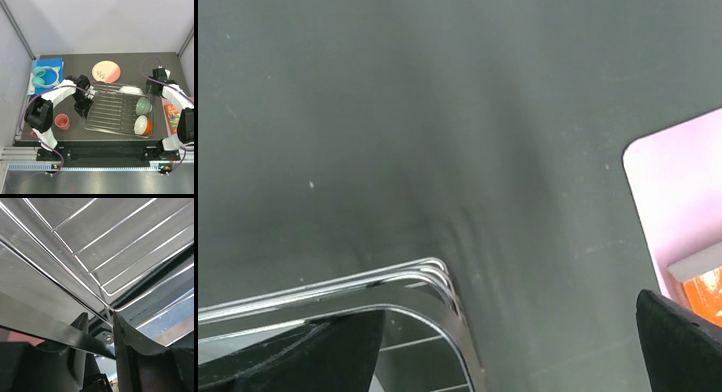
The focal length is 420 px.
Is the fingertip distance to the pink clipboard at (693, 195) shorter than 0.28 m? (Y/N)
Y
